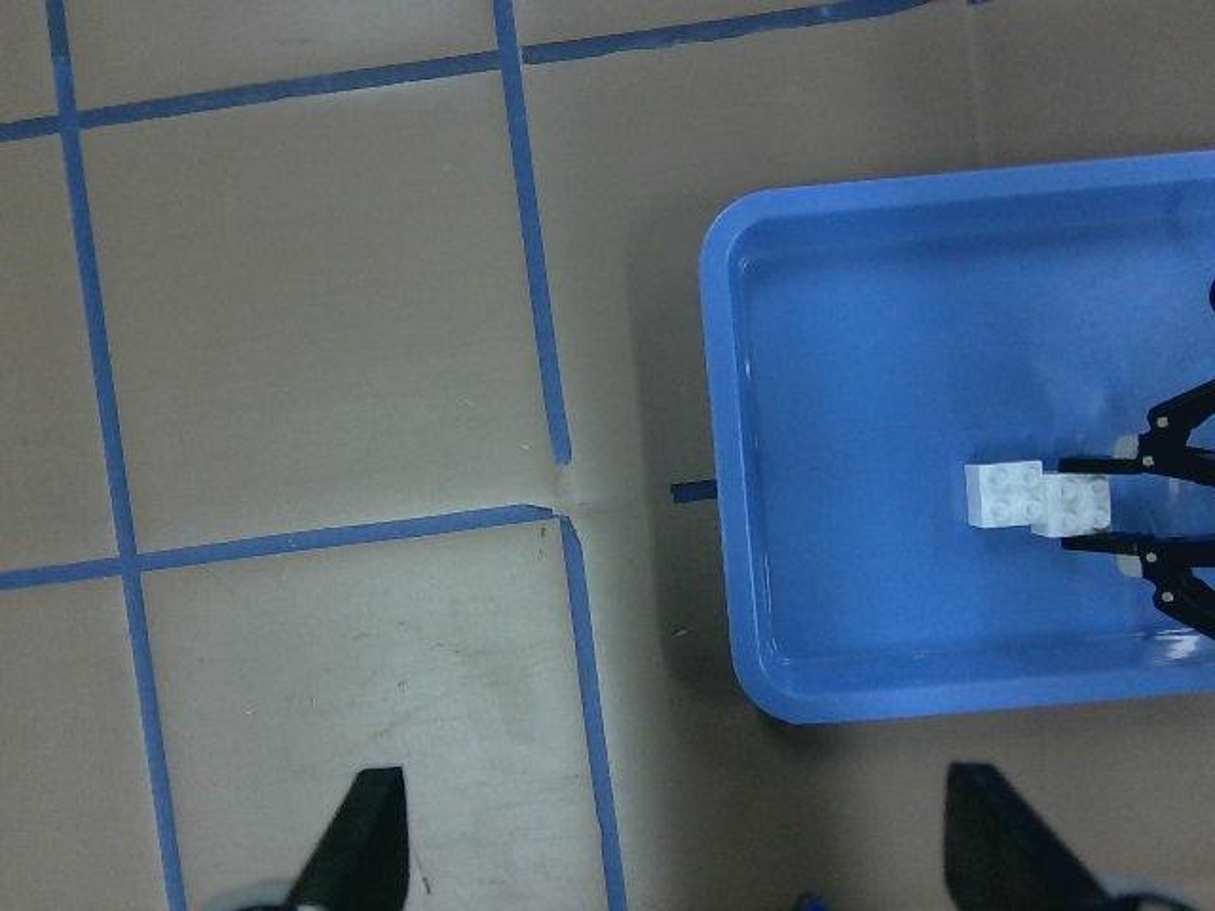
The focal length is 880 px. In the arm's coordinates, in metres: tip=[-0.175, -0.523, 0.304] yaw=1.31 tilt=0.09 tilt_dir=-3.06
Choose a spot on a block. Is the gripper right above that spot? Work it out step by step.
Block: at (1001, 488)
Spot straight below the gripper: (653, 552)
Offset right in the picture ≈ 0.175 m
Offset up in the picture ≈ 0.034 m
Picture right, in the arm's axes = (cos(yaw), sin(yaw)) = (cos(1.31), sin(1.31)) = (0.258, 0.966)
Picture up, in the arm's axes = (-sin(yaw), cos(yaw)) = (-0.966, 0.258)
Move = offset right × picture right + offset up × picture up = 0.175 × (0.258, 0.966) + 0.034 × (-0.966, 0.258) = (0.012, 0.178) m
Target = tip + move = (-0.175, -0.523) + (0.012, 0.178) = (-0.163, -0.345) m
Length of the move = √(0.012² + 0.178²) = 0.178 m
Lined up (within 0.02 m)? 0.178 ≥ 0.02, so no
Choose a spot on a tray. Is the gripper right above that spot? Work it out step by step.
Tray: at (908, 331)
Spot straight below the gripper: (653, 552)
Offset right in the picture ≈ 0.134 m
Offset up in the picture ≈ 0.117 m
Picture right, in the arm's axes = (cos(yaw), sin(yaw)) = (cos(1.31), sin(1.31)) = (0.258, 0.966)
Picture up, in the arm's axes = (-sin(yaw), cos(yaw)) = (-0.966, 0.258)
Move = offset right × picture right + offset up × picture up = 0.134 × (0.258, 0.966) + 0.117 × (-0.966, 0.258) = (-0.078, 0.160) m
Target = tip + move = (-0.175, -0.523) + (-0.078, 0.160) = (-0.253, -0.363) m
Length of the move = √((-0.078)² + 0.160²) = 0.178 m
Lined up (within 0.02 m)? 0.178 ≥ 0.02, so no
